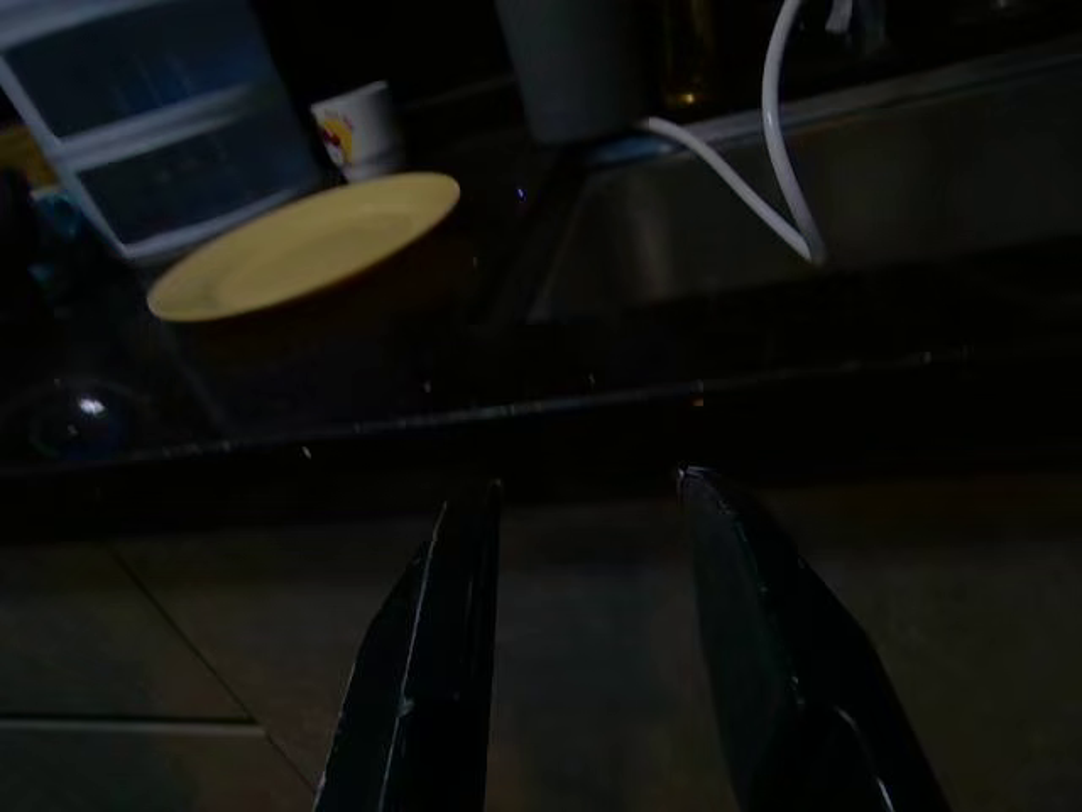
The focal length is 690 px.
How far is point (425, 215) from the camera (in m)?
0.47
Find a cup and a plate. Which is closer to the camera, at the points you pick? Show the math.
Cup: pixel (359, 131), depth ~ 66.2 cm
Plate: pixel (234, 263), depth ~ 50.5 cm
Depths: 50.5 < 66.2
Closer to the camera: plate
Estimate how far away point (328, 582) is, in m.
0.34
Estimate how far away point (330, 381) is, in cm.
30.0
